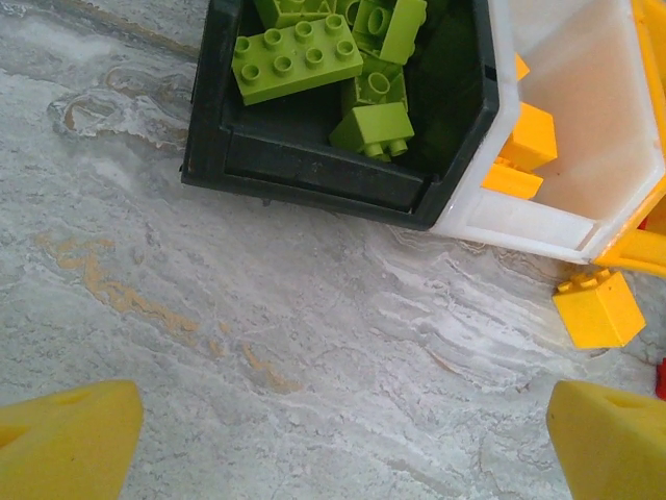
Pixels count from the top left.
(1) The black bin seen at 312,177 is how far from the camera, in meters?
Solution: 0.176 meters or so.
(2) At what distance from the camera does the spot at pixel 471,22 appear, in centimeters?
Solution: Approximately 18.6 centimeters.
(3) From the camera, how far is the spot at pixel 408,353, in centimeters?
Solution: I'd say 21.7 centimeters.
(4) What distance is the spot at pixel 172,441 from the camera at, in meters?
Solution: Looks like 0.161 meters.
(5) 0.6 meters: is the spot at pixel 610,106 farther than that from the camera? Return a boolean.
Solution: False
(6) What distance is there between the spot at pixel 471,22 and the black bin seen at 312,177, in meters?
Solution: Just about 0.104 meters.
